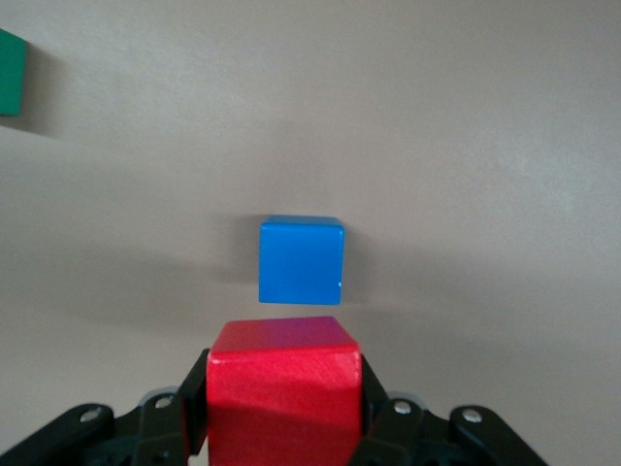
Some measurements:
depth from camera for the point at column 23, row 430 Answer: Approximately 0.29m.
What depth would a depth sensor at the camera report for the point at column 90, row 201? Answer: Approximately 0.26m.
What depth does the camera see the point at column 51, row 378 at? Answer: Approximately 0.29m.
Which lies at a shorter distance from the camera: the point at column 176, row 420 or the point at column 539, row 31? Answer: The point at column 176, row 420.
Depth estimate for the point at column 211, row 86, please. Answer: Approximately 0.25m.
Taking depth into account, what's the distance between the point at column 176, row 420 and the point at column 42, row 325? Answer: Approximately 0.24m.
